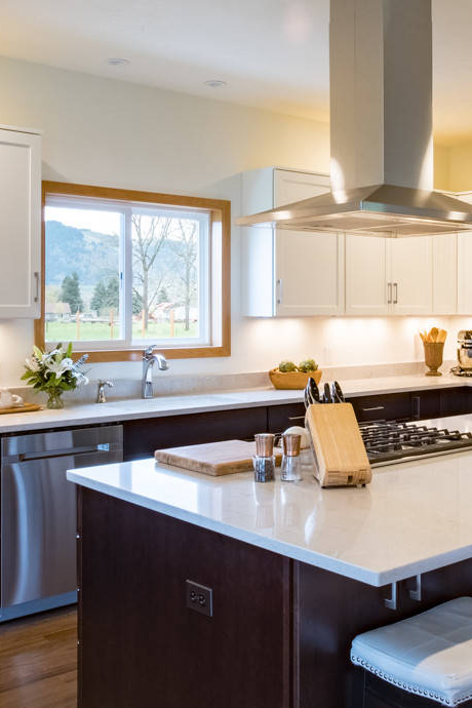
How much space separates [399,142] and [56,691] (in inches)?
93.4

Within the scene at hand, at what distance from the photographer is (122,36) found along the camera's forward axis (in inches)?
155

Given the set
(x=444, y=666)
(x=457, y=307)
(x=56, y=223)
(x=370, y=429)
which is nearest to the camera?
(x=444, y=666)

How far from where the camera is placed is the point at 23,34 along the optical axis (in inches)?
155

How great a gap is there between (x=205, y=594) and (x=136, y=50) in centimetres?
298

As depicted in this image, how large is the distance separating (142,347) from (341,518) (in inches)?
122

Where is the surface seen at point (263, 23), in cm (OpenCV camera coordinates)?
(13, -151, 369)

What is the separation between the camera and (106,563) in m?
2.54

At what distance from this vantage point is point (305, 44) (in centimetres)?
398

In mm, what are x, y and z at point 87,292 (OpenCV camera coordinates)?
(-828, -354, 4771)

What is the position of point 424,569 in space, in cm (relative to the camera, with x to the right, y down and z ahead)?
(38, 43, 166)

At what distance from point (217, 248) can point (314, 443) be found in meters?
3.01

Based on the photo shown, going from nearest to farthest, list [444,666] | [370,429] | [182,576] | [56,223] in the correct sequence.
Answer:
[444,666] < [182,576] < [370,429] < [56,223]

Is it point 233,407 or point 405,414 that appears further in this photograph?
point 405,414

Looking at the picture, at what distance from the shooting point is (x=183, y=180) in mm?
5037

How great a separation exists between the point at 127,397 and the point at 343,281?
5.36 ft

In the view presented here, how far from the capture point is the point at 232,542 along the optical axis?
2028 mm

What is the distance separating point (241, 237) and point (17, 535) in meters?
2.36

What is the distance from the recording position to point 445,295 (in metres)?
6.12

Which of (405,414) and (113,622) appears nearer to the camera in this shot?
(113,622)

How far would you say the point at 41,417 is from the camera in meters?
3.99

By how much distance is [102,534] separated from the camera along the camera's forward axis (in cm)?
256

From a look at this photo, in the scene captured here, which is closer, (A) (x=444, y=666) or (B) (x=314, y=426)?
(A) (x=444, y=666)
